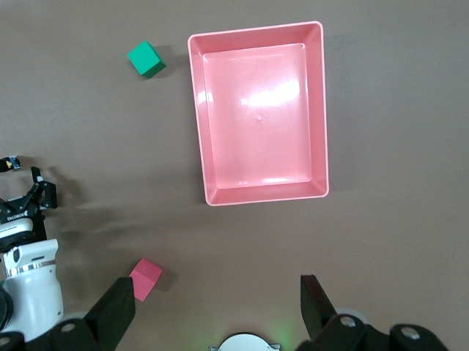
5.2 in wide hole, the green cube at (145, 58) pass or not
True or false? True
